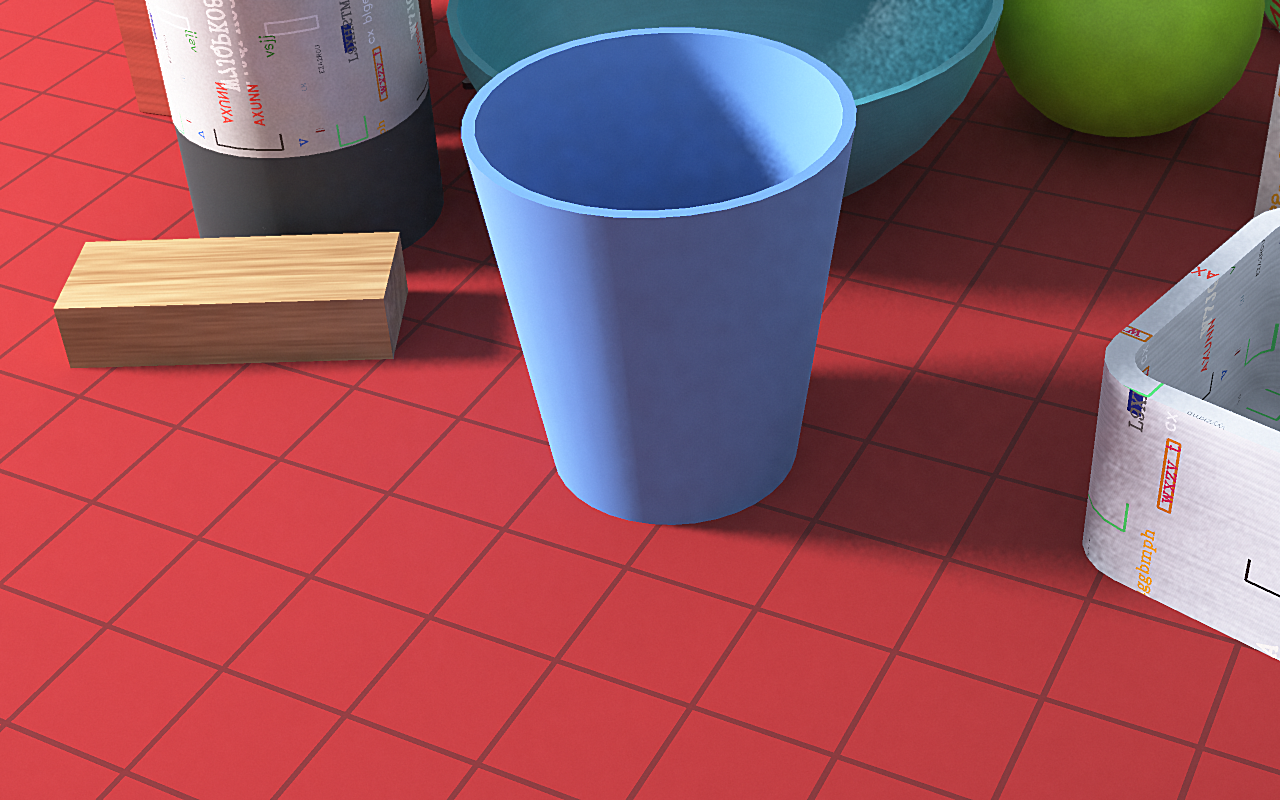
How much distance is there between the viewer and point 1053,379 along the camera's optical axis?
19.22 inches

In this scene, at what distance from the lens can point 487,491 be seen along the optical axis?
463 millimetres

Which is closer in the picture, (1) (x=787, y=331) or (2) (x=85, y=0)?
(1) (x=787, y=331)

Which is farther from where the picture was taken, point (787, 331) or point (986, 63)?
point (986, 63)

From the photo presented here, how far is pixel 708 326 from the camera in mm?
405

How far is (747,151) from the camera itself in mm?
458

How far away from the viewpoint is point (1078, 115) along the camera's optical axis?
564mm

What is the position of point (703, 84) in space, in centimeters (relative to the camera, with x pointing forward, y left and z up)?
(45.5, -1.6, 7.7)

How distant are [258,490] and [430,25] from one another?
9.45 inches

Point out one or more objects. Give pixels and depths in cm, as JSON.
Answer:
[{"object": "cup", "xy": [669, 296], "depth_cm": 39.8}]

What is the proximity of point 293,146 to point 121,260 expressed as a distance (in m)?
0.058

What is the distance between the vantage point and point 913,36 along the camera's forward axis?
0.593m

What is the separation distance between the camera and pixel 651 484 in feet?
1.444

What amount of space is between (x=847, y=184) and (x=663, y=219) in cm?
15.3

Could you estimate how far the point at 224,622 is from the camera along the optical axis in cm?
43.0

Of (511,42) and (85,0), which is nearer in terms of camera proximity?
(511,42)

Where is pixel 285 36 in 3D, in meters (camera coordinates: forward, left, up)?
(0.501, 0.095, 0.098)

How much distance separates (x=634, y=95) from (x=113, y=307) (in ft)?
0.513
